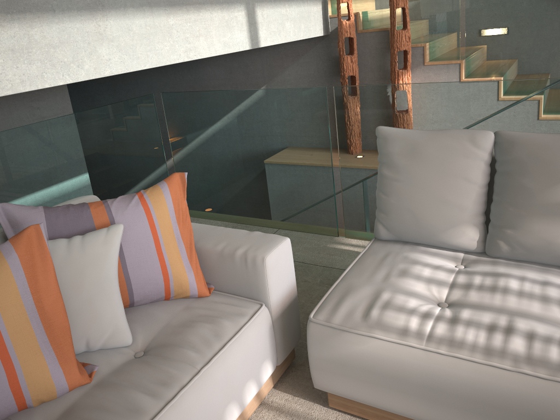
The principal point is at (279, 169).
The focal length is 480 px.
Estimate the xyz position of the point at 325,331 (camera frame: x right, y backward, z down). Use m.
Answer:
(0.15, -1.62, 0.54)

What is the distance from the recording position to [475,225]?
194 cm

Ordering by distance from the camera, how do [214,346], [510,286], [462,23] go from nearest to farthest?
[214,346] → [510,286] → [462,23]

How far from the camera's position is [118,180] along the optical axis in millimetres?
3303

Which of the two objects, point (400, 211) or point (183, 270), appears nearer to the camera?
point (183, 270)

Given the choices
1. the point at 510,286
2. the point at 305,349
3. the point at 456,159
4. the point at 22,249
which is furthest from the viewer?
the point at 305,349

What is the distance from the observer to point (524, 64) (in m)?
4.19

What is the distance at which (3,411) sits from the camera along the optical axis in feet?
4.26

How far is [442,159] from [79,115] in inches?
86.7

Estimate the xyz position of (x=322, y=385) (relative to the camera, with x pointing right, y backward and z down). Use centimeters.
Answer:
(15, -170, 76)

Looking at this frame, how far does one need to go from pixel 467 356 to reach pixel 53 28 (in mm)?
2200

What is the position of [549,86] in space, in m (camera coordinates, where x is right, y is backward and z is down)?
(1.28, -2.28, -0.39)

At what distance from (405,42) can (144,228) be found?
133 inches

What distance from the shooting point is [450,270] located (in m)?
1.87

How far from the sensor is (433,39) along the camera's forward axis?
450cm

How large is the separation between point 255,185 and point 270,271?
1.62 metres

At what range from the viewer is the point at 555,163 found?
5.76ft

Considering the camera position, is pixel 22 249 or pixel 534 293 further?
pixel 534 293

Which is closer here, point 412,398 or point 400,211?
point 412,398

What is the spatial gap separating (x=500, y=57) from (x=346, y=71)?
1373mm

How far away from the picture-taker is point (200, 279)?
183cm

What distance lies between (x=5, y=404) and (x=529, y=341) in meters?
1.47

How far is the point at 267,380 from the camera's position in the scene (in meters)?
1.85
